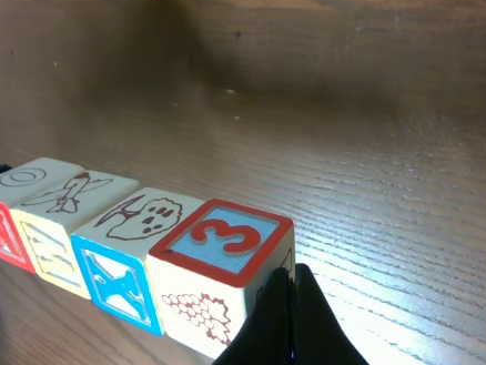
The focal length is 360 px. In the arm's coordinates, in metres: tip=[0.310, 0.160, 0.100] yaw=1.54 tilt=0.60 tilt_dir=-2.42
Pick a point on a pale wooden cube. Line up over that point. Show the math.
Pale wooden cube: pixel (213, 261)
Spot straight below the gripper: (366, 228)
Error right in the picture ≈ -0.013 m
Error up in the picture ≈ 0.011 m (as if seen from straight overhead; perspective puts the point's pixel below the landing spot)
Picture right, in the arm's axes = (cos(yaw), sin(yaw)) = (cos(1.54), sin(1.54)) = (0.031, 1.000)
Picture up, in the arm's axes = (-sin(yaw), cos(yaw)) = (-1.000, 0.031)
Move = error right × picture right + error up × picture up = -0.013 × (0.031, 1.000) + 0.011 × (-1.000, 0.031) = (-0.011, -0.013) m
Target = tip + move = (0.310, 0.160) + (-0.011, -0.013) = (0.299, 0.147) m
Length of the move = √((-0.011)² + (-0.013)²) = 0.017 m
Lined up to begin with (within 0.02 m)? 0.017 < 0.02, so yes
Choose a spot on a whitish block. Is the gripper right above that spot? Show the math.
Whitish block: pixel (3, 191)
Spot straight below the gripper: (366, 228)
Error right in the picture ≈ -0.105 m
Error up in the picture ≈ 0.025 m
Picture right, in the arm's axes = (cos(yaw), sin(yaw)) = (cos(1.54), sin(1.54)) = (0.031, 1.000)
Picture up, in the arm's axes = (-sin(yaw), cos(yaw)) = (-1.000, 0.031)
Move = error right × picture right + error up × picture up = -0.105 × (0.031, 1.000) + 0.025 × (-1.000, 0.031) = (-0.028, -0.104) m
Target = tip + move = (0.310, 0.160) + (-0.028, -0.104) = (0.282, 0.056) m
Length of the move = √((-0.028)² + (-0.104)²) = 0.108 m
Lined up (within 0.02 m)? 0.108 ≥ 0.02, so no
